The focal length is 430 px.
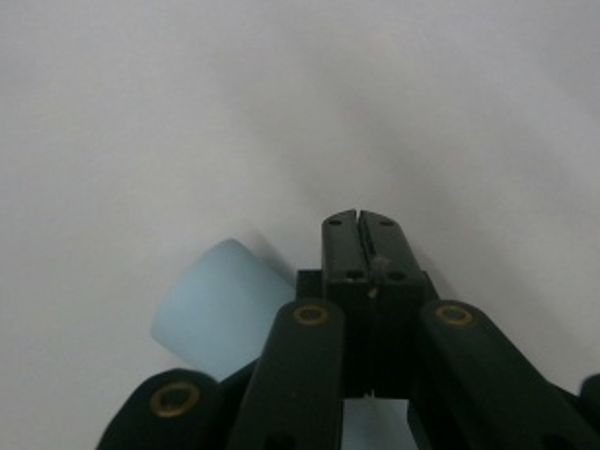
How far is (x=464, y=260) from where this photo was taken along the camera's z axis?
0.122 m

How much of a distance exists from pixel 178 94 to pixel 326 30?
5.5 centimetres

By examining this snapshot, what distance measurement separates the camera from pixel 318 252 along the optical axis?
0.410 feet

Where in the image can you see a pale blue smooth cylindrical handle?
(215, 304)

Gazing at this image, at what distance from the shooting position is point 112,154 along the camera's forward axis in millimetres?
137

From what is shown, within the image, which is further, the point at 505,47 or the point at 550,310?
the point at 505,47

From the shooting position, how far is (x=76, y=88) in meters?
0.144

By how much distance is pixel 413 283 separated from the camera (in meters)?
0.074

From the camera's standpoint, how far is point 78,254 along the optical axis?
0.421 ft

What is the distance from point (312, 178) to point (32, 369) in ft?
0.316

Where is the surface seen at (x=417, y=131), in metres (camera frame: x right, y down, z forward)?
(0.038, -0.030, 0.134)

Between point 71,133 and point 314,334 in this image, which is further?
point 71,133

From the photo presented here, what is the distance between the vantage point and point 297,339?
6.3 centimetres

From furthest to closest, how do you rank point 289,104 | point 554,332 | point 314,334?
point 289,104
point 554,332
point 314,334

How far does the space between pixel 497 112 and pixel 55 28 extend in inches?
6.10

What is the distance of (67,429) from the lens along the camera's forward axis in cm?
11.5

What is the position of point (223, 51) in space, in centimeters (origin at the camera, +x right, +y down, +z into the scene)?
(-2.6, -5.9, 14.6)

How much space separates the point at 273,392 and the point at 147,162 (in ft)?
0.339
